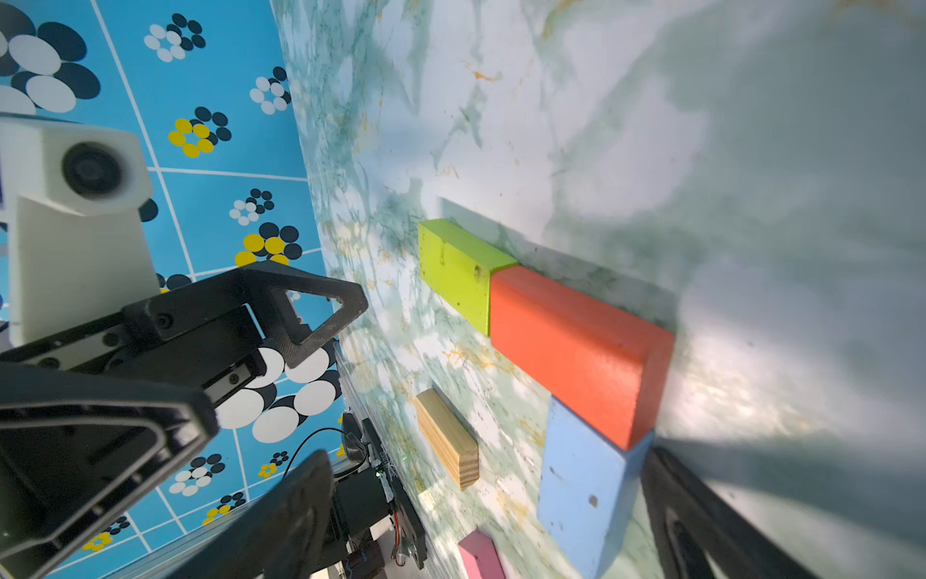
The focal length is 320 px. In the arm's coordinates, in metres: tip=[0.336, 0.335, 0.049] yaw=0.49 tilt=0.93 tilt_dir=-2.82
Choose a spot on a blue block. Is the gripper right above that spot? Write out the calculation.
Blue block: at (590, 477)
Where the gripper would land: (569, 410)
Offset right in the image ≈ 0.020 m
Offset up in the image ≈ -0.003 m
Image right, in the arm's axes = (cos(yaw), sin(yaw)) = (cos(0.49), sin(0.49)) = (0.882, 0.471)
Image up, in the arm's axes = (-sin(yaw), cos(yaw)) = (-0.471, 0.882)
Move = offset right * image right + offset up * image up = 0.020 * (0.882, 0.471) + (-0.003) * (-0.471, 0.882) = (0.019, 0.007) m
Goal = tip + move = (0.336, 0.335) + (0.019, 0.007) = (0.355, 0.342) m
Length of the move = sqrt(0.019^2 + 0.007^2) = 0.02025 m
Lined up (within 0.02 m)? 0.02025 >= 0.02, so no
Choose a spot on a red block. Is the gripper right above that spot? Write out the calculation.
Red block: at (477, 549)
Where the gripper would land: (569, 410)
Offset right in the image ≈ -0.054 m
Offset up in the image ≈ -0.130 m
Image right, in the arm's axes = (cos(yaw), sin(yaw)) = (cos(0.49), sin(0.49)) = (0.882, 0.471)
Image up, in the arm's axes = (-sin(yaw), cos(yaw)) = (-0.471, 0.882)
Move = offset right * image right + offset up * image up = -0.054 * (0.882, 0.471) + (-0.130) * (-0.471, 0.882) = (0.014, -0.140) m
Goal = tip + move = (0.336, 0.335) + (0.014, -0.140) = (0.350, 0.195) m
Length of the move = sqrt(0.014^2 + (-0.140)^2) = 0.141 m
Lined up (within 0.02 m)? 0.141 >= 0.02, so no
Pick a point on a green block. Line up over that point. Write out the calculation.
Green block: at (461, 262)
Where the gripper would land: (569, 410)
Offset right in the image ≈ -0.044 m
Offset up in the image ≈ 0.044 m
Image right, in the arm's axes = (cos(yaw), sin(yaw)) = (cos(0.49), sin(0.49)) = (0.882, 0.471)
Image up, in the arm's axes = (-sin(yaw), cos(yaw)) = (-0.471, 0.882)
Move = offset right * image right + offset up * image up = -0.044 * (0.882, 0.471) + 0.044 * (-0.471, 0.882) = (-0.060, 0.018) m
Goal = tip + move = (0.336, 0.335) + (-0.060, 0.018) = (0.276, 0.353) m
Length of the move = sqrt((-0.060)^2 + 0.018^2) = 0.063 m
Already lined up (within 0.02 m)? 0.063 >= 0.02, so no
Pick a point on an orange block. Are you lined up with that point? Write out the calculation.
Orange block: at (596, 354)
Where the gripper would land: (569, 410)
Offset right in the image ≈ 0.018 m
Offset up in the image ≈ 0.036 m
Image right, in the arm's axes = (cos(yaw), sin(yaw)) = (cos(0.49), sin(0.49)) = (0.882, 0.471)
Image up, in the arm's axes = (-sin(yaw), cos(yaw)) = (-0.471, 0.882)
Move = offset right * image right + offset up * image up = 0.018 * (0.882, 0.471) + 0.036 * (-0.471, 0.882) = (-0.001, 0.040) m
Goal = tip + move = (0.336, 0.335) + (-0.001, 0.040) = (0.335, 0.375) m
Length of the move = sqrt((-0.001)^2 + 0.040^2) = 0.040 m
Lined up (within 0.02 m)? 0.040 >= 0.02, so no
